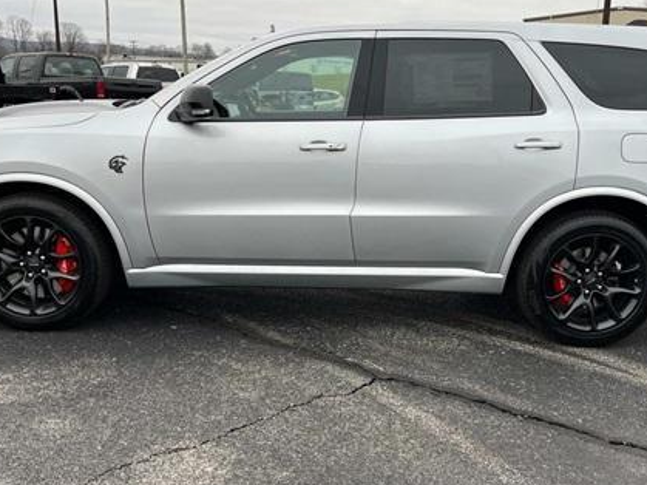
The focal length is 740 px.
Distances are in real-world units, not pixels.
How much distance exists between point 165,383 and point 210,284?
2.46 ft

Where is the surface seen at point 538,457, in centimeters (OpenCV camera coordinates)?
(91, 91, 311)

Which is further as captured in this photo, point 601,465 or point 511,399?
point 511,399

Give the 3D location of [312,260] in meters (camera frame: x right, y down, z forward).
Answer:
(-0.06, 0.10, 4.27)

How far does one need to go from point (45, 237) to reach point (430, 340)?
7.69ft

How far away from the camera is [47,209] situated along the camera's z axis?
4.31m

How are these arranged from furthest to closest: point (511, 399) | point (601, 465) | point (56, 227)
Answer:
point (56, 227), point (511, 399), point (601, 465)

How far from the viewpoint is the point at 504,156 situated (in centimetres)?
407

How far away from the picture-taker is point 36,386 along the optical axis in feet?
12.4

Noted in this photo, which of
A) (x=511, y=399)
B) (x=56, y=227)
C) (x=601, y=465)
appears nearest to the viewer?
(x=601, y=465)

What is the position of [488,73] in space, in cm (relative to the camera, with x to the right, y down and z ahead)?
(94, -96, 421)

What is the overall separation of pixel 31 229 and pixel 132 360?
1.02 meters

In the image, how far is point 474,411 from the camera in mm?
3517

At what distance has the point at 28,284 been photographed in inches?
175

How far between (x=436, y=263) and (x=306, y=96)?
121 centimetres

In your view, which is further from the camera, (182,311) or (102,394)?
(182,311)

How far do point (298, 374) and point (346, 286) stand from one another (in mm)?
650

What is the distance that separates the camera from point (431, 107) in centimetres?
418

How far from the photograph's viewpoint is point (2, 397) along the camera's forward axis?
11.9 feet

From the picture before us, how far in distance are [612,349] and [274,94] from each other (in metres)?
2.48

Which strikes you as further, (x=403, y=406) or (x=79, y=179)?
(x=79, y=179)

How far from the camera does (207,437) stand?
10.7 ft

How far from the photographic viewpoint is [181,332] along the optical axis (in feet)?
14.9
